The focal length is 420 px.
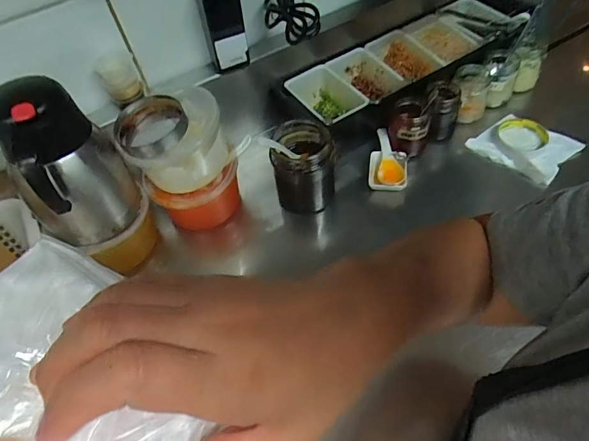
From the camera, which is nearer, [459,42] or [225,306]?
[225,306]

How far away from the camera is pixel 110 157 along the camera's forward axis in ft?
1.81

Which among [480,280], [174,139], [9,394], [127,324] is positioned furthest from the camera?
[174,139]

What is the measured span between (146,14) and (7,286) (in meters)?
0.63

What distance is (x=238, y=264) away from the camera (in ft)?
2.46

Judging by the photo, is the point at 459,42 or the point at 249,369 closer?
the point at 249,369

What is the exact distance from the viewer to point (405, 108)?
2.339 ft

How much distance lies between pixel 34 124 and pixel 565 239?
1.678 feet

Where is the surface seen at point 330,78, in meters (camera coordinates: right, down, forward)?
(0.067, -0.263, 0.771)

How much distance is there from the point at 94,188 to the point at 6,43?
8.63 inches

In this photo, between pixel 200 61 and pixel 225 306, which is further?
pixel 200 61

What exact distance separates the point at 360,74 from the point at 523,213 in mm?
556

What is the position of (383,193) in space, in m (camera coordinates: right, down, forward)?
(0.151, -0.046, 0.704)

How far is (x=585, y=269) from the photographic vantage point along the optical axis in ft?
0.86

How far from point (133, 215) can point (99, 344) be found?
50.0 centimetres

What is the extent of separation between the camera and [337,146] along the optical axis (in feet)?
2.45

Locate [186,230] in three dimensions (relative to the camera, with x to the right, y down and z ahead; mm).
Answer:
(-180, 16, 691)

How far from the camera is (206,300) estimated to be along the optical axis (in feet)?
0.58

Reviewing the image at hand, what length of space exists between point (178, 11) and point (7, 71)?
0.27 meters

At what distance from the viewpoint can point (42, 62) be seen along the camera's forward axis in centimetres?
57.6

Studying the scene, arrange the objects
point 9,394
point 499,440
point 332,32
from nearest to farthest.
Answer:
point 9,394 → point 499,440 → point 332,32

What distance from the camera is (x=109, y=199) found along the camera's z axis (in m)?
0.57

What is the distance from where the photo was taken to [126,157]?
1.834 ft
